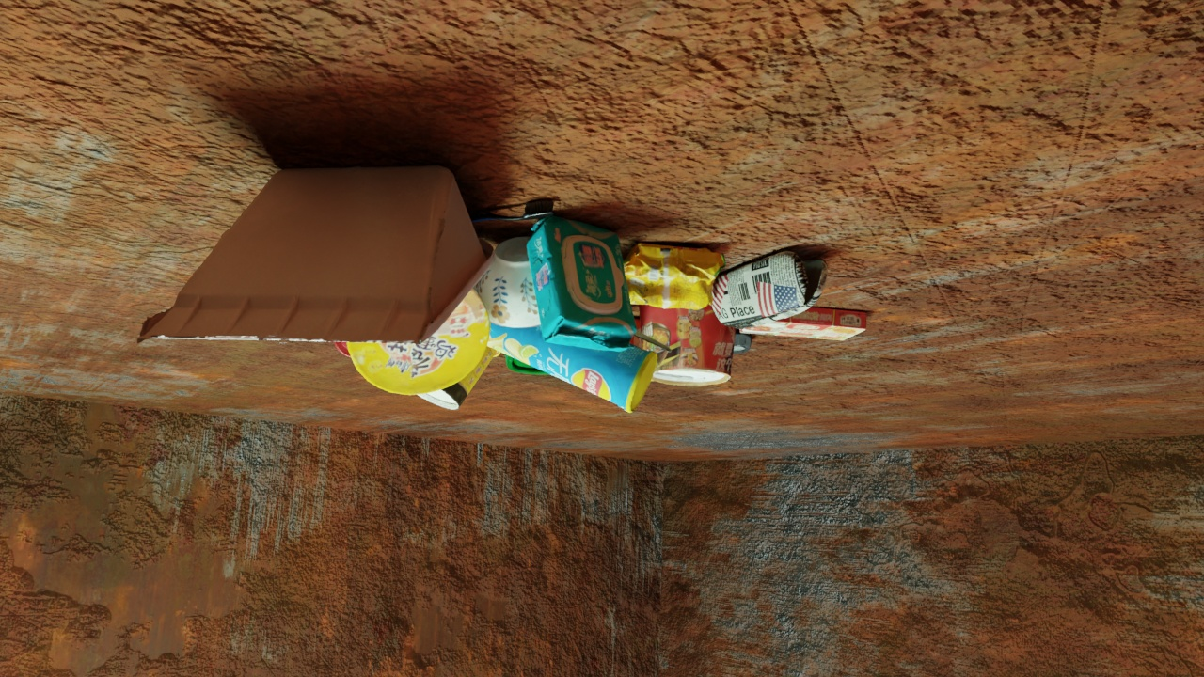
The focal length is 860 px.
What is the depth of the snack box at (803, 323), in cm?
116.3
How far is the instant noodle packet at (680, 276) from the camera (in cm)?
95.2
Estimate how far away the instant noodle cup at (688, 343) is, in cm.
109.3
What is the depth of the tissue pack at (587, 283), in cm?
84.5
